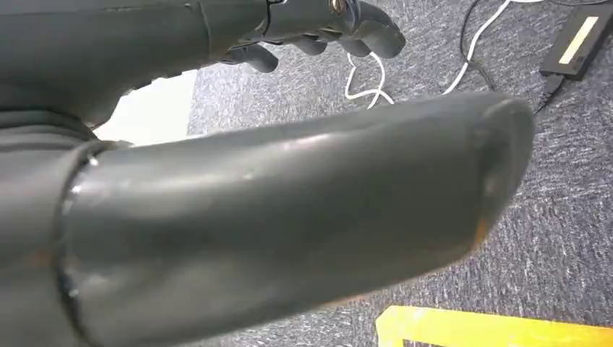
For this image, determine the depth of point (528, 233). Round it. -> Around 46 cm.
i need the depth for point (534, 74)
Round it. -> Around 51 cm.
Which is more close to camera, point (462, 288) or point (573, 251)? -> Point (573, 251).
